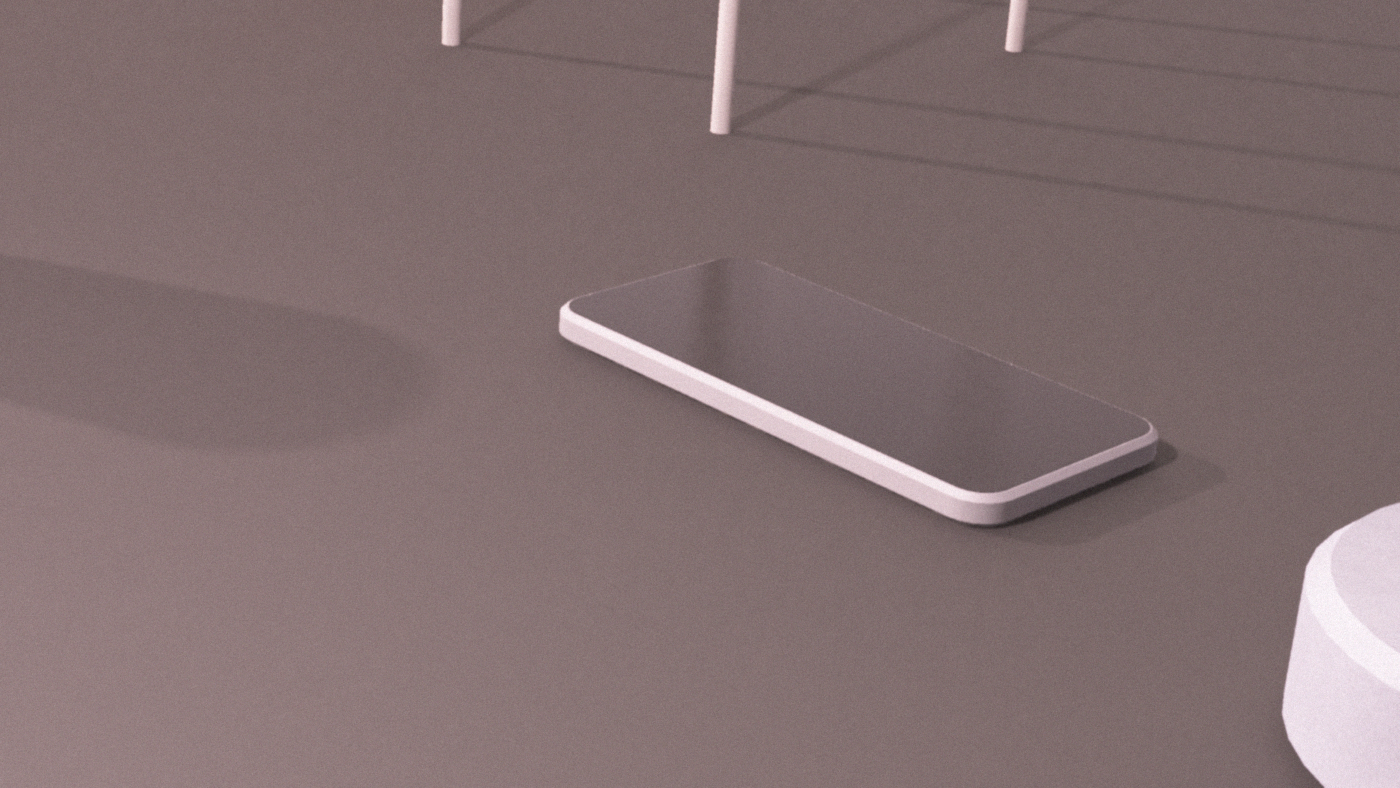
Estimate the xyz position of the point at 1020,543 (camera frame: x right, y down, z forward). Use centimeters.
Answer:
(7.0, 3.2, 56.2)

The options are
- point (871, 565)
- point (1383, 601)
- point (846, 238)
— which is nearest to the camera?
point (1383, 601)

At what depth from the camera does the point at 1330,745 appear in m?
0.47

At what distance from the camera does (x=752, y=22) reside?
94.9 cm

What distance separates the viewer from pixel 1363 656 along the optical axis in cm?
45.5

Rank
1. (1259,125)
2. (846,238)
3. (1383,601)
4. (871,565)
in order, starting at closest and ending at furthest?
(1383,601)
(871,565)
(846,238)
(1259,125)

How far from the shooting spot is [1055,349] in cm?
66.8

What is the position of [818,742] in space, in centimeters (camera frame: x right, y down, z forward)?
(2.2, 6.4, 47.8)

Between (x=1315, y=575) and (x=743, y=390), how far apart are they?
0.550 feet

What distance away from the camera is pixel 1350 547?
1.605 feet

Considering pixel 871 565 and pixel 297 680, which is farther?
pixel 871 565

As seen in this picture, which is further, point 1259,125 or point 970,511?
point 1259,125

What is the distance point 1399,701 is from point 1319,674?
2.3cm

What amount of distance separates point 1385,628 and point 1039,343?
8.73 inches

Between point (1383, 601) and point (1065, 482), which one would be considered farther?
point (1065, 482)

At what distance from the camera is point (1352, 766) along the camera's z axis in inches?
18.10

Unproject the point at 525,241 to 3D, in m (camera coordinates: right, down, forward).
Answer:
(-0.048, -0.042, 0.717)

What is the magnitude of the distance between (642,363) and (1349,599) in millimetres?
213

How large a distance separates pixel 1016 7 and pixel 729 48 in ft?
0.53

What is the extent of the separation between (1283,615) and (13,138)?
0.42 metres

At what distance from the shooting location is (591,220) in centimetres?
73.6

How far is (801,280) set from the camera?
0.68m

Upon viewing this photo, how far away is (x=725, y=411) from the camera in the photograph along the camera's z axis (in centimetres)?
61.2
